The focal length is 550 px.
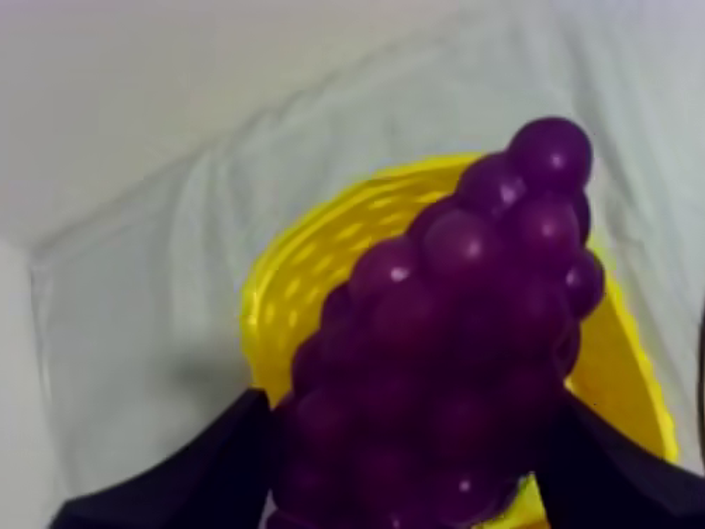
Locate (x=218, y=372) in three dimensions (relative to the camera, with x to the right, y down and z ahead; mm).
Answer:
(-106, 84, 415)

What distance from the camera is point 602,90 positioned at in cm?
36.5

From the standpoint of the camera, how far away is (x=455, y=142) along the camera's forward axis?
0.392m

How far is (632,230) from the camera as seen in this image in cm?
33.8

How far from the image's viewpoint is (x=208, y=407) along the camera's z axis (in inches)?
16.18

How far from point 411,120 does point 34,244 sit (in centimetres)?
40.6

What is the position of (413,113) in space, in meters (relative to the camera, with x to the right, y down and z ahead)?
(0.046, -0.117, 0.410)

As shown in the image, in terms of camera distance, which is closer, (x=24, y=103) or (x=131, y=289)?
(x=24, y=103)

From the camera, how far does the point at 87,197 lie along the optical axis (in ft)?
1.568

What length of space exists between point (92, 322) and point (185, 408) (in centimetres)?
13.5

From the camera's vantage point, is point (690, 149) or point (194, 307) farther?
point (194, 307)

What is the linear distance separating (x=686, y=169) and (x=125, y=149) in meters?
0.451

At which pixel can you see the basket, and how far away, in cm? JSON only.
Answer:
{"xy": [293, 275], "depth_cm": 29.7}

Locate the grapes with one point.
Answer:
(460,324)

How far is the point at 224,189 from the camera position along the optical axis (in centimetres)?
45.1

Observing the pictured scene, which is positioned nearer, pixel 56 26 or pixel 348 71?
pixel 56 26

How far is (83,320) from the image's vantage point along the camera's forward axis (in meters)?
0.473

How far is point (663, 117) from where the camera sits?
34.6cm

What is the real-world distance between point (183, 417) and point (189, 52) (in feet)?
0.929
